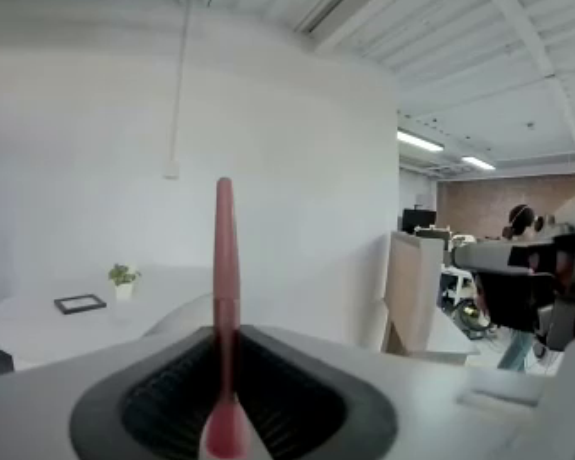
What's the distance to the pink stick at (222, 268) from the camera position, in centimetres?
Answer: 11.1 centimetres.
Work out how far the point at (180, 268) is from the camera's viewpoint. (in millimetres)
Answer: 1407 millimetres.
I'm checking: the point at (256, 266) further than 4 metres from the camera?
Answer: No.
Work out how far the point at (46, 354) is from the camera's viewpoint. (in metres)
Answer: 0.394 metres.
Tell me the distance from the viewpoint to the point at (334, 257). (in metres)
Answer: 2.024 metres.
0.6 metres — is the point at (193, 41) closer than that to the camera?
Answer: No.
